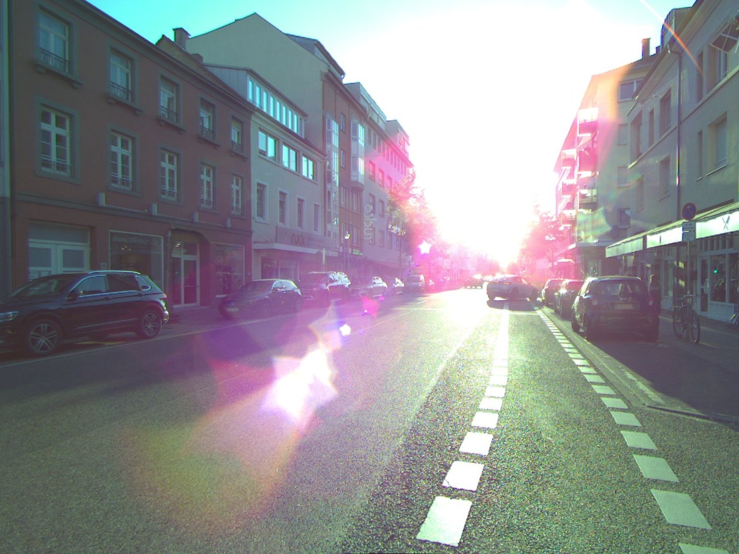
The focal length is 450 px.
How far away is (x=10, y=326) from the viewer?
8753mm

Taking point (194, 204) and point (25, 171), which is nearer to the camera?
point (25, 171)

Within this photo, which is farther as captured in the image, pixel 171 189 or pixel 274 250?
pixel 274 250

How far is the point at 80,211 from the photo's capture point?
15261mm

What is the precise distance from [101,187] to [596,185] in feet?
106

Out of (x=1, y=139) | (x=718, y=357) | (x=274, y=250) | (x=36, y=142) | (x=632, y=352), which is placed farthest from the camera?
(x=274, y=250)

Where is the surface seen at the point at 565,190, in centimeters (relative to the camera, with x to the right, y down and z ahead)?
(2127, -896, 4804)

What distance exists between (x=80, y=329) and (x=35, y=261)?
19.7 ft

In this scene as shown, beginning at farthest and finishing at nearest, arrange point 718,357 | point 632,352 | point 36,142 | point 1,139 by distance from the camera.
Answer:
point 36,142 > point 1,139 > point 632,352 > point 718,357

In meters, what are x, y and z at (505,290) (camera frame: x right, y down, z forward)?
(8.51, 0.81, 27.93)

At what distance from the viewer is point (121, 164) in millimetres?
17341

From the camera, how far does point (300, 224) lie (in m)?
30.7

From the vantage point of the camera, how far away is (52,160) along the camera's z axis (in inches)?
575

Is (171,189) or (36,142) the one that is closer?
(36,142)

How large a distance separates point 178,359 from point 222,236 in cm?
1522

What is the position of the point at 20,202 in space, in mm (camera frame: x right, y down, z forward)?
(-9784, -2002, 13433)

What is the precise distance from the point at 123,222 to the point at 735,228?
19861 mm

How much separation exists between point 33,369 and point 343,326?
669cm

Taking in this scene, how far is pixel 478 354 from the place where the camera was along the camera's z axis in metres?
8.47

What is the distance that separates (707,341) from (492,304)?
11607mm

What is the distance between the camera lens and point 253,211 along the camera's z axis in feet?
82.4

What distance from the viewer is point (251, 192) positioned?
2481cm

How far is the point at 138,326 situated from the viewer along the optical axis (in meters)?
11.5
